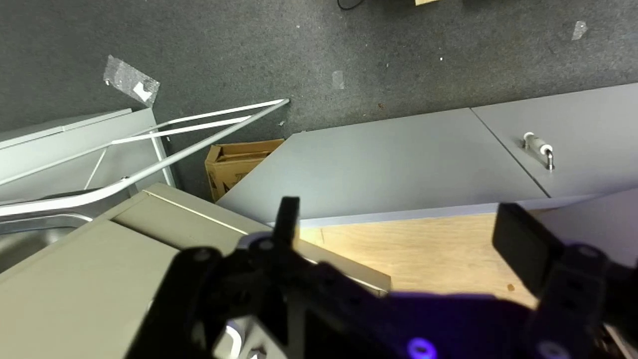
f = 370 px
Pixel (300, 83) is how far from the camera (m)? 1.320 m.
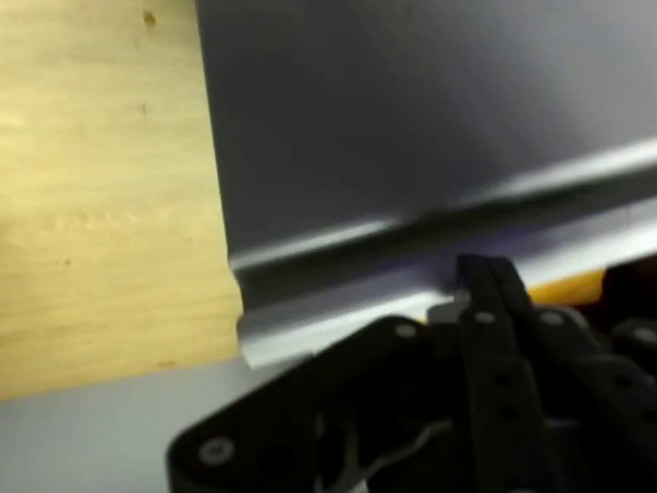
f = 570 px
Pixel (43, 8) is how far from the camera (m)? 0.429 m.
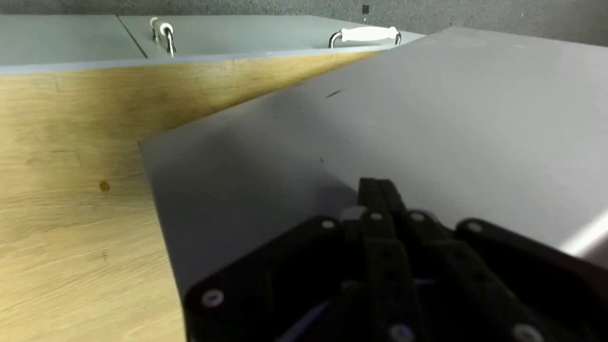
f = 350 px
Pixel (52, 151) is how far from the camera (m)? 0.319 m.
